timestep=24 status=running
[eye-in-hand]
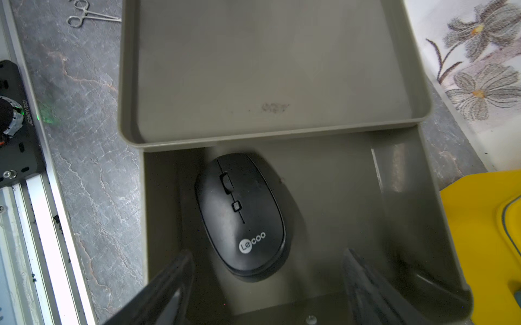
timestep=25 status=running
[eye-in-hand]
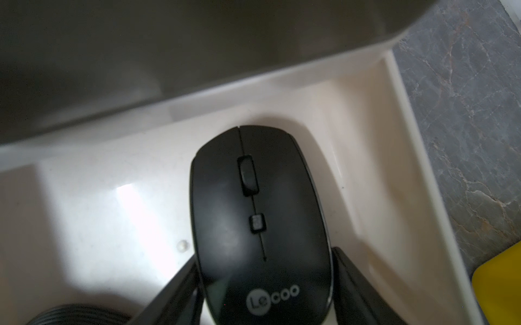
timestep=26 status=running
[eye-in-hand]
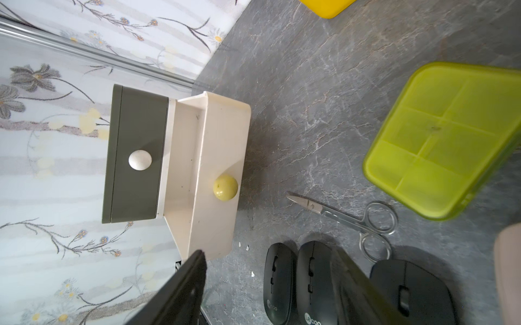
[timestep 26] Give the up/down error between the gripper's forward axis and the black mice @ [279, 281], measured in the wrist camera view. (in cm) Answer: down 14.7 cm
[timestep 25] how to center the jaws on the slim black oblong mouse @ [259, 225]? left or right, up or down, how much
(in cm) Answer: left 0.3 cm; up 3.0 cm
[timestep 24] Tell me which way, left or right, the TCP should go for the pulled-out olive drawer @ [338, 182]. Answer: right
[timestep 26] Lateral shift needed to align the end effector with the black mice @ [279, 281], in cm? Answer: right 1.9 cm
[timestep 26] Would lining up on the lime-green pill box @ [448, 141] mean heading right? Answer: yes
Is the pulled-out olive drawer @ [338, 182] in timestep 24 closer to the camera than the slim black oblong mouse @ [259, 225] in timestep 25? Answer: no
